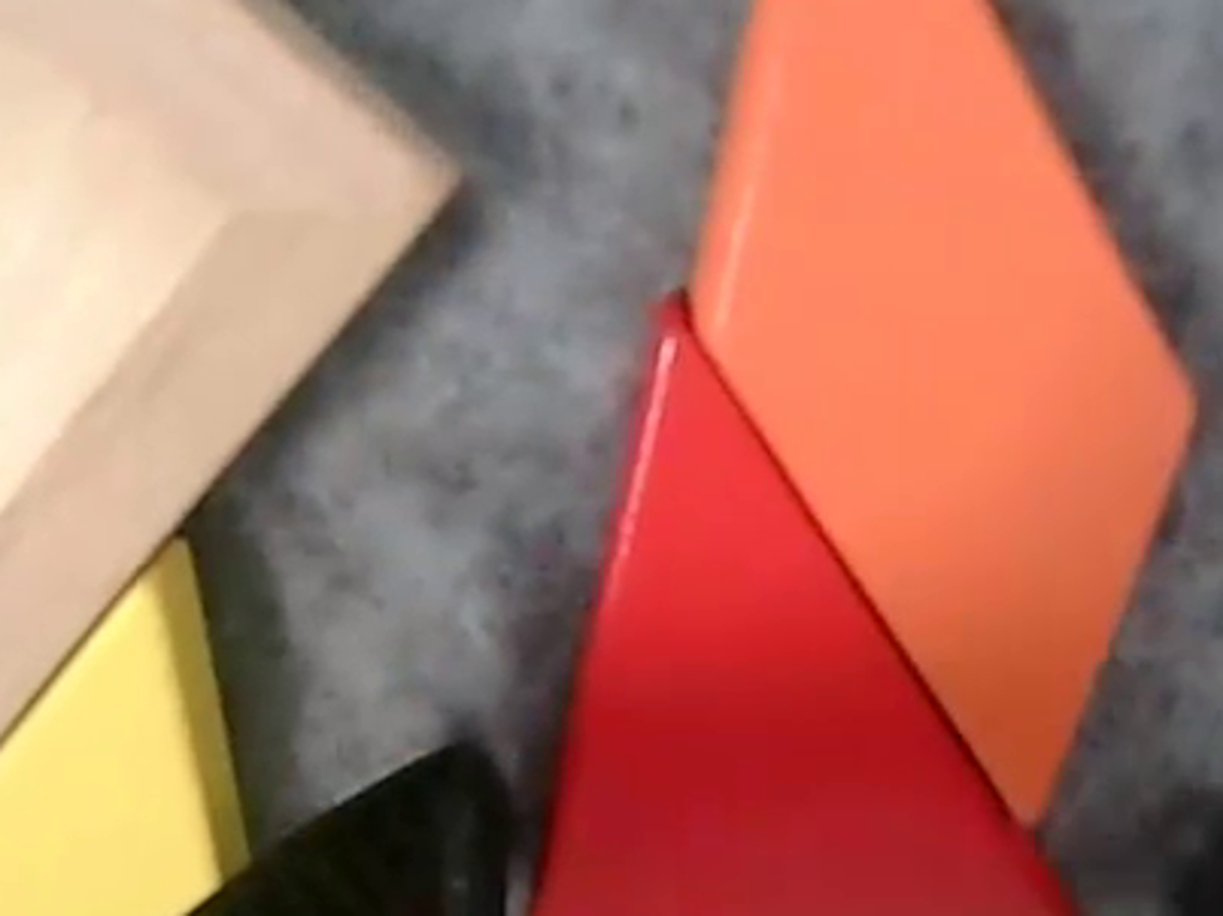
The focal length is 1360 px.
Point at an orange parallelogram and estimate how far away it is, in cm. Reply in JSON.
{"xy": [939, 353], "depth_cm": 8.9}
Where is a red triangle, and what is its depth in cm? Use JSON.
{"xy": [772, 872], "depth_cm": 10.8}
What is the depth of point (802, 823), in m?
0.11
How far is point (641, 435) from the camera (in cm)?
9.2
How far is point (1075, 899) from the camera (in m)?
0.12
